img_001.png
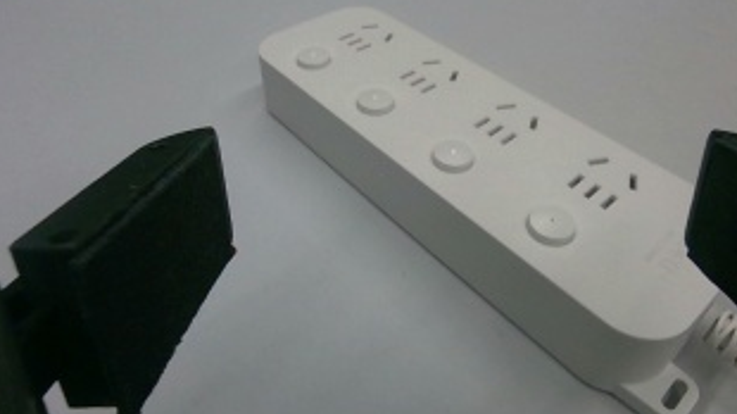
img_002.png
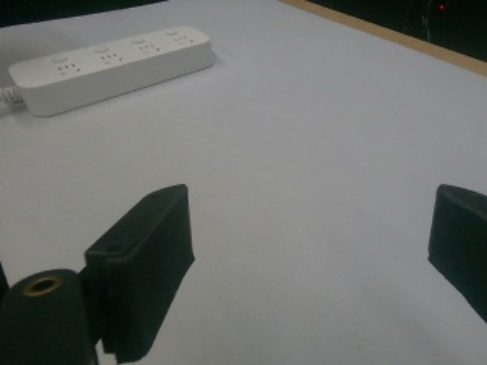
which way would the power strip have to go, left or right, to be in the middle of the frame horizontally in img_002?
right

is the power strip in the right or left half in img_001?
right

